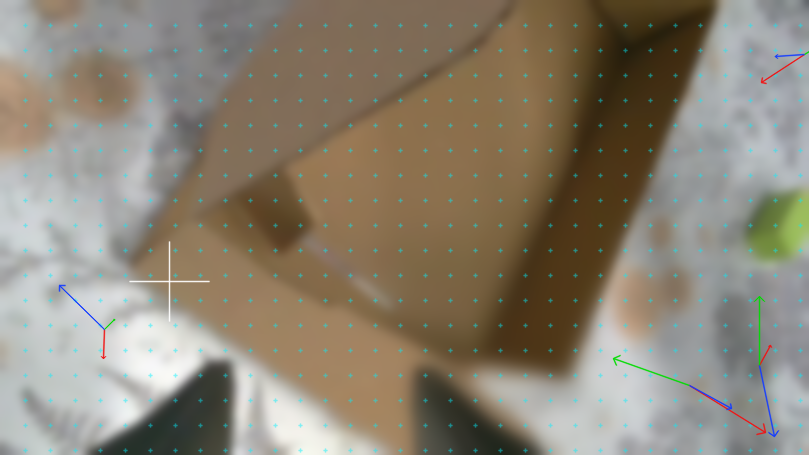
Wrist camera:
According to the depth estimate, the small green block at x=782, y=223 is 48 centimeters from the camera.
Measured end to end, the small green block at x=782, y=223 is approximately 6 centimeters.
